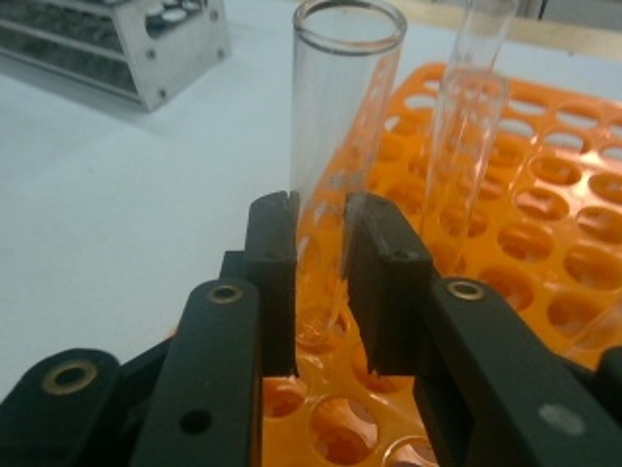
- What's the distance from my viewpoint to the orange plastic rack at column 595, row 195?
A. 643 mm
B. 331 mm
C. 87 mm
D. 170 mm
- D
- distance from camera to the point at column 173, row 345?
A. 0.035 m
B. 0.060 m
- B
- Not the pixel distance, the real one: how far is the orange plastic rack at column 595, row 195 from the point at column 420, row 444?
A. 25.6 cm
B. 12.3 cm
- B
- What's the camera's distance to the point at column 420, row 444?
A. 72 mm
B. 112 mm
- B
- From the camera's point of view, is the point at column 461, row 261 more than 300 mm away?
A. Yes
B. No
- B
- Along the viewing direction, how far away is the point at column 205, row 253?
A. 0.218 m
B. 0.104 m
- A
